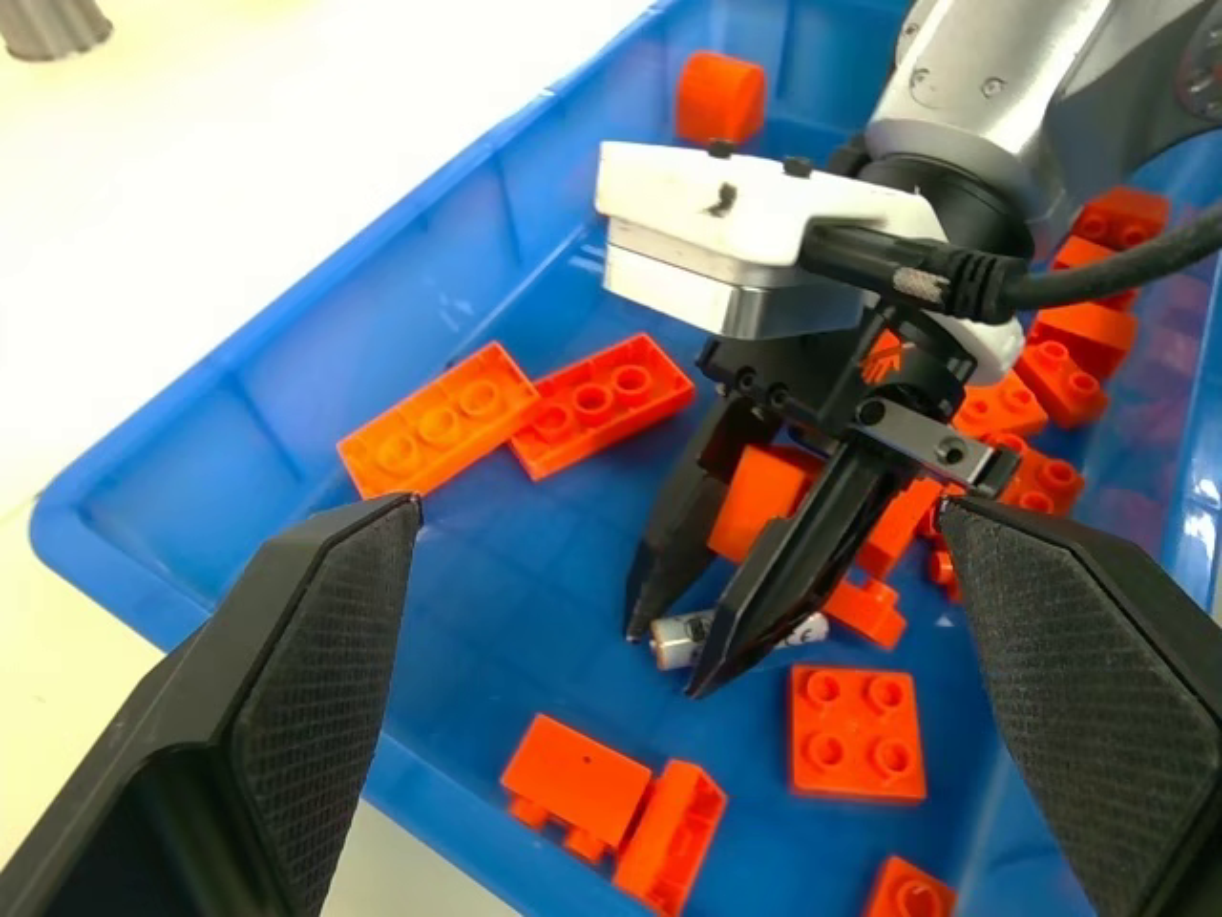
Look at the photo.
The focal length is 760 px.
Question: Asked which side of the orange brick at pixel [413, 447] the battery at pixel [676, 639] is on, which answer would be the truth, right or left?
Answer: right

Question: Assuming x increases rightward, does the orange brick at pixel [413, 447] have a larger x-coordinate than the image's centre pixel?
Answer: no

Question: With y measured upward from the image's bottom edge, is the y of the battery at pixel [676, 639] less than the y of the orange brick at pixel [413, 447]?
Answer: yes

